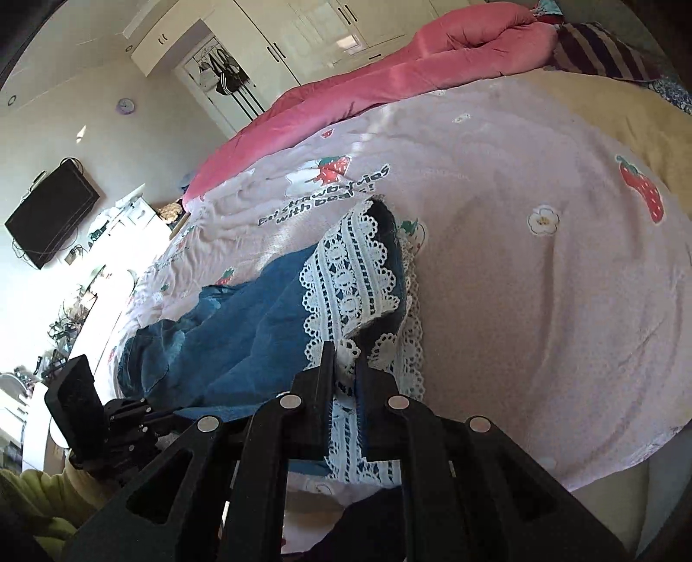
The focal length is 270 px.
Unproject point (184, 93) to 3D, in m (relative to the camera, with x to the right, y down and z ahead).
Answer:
(-2.076, -2.509, 2.317)

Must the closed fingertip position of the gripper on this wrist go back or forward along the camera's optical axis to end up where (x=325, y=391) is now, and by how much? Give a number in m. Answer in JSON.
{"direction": "back", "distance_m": 0.043}

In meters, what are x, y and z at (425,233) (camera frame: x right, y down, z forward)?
(0.074, -0.047, 0.229)

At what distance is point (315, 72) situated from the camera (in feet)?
6.51

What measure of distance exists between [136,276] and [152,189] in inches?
43.11

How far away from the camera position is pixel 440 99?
43.1cm

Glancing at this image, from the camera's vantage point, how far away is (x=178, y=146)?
2.24 metres

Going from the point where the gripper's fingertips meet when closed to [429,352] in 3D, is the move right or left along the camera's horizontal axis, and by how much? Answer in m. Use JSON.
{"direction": "right", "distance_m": 0.054}

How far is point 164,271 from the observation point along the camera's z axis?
0.67 meters

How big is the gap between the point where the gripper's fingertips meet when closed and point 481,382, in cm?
8.3

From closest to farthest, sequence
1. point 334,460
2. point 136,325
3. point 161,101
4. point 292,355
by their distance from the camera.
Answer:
1. point 334,460
2. point 292,355
3. point 136,325
4. point 161,101

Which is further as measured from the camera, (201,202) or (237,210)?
(201,202)

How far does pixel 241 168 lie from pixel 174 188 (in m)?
1.99

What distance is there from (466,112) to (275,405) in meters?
0.48

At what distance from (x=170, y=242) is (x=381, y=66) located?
3.793 feet

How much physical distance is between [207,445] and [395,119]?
57.6 cm

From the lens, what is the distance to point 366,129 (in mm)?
493

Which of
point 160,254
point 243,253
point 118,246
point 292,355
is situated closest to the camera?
point 292,355

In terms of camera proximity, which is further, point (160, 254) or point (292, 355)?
point (160, 254)

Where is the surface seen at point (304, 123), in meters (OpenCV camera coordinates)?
(-0.113, -0.469, 0.664)

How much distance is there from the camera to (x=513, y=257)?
0.546 feet

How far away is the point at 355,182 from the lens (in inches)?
14.76

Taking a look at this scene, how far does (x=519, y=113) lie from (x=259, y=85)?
2787 millimetres

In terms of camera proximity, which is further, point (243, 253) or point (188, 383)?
point (243, 253)

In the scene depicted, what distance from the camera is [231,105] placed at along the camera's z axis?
2663 mm

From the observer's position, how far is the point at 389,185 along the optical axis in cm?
31.8

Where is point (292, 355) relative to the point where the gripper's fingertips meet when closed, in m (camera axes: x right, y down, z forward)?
(-0.037, 0.012, 0.049)
